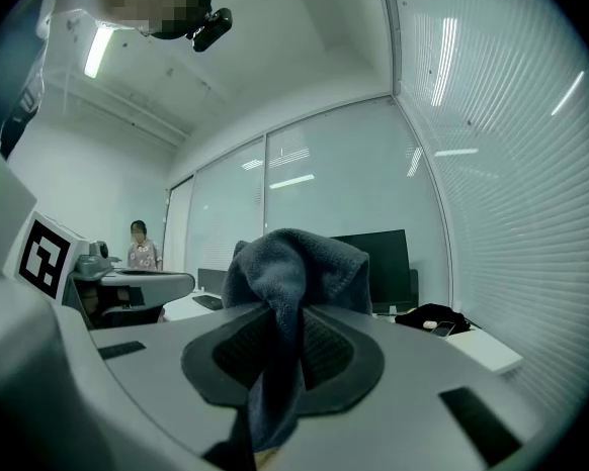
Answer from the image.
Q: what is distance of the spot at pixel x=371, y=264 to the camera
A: 0.727 m
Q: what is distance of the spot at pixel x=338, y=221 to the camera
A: 1.019 m
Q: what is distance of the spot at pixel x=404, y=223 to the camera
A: 0.839 m
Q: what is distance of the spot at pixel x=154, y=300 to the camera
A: 0.112 m
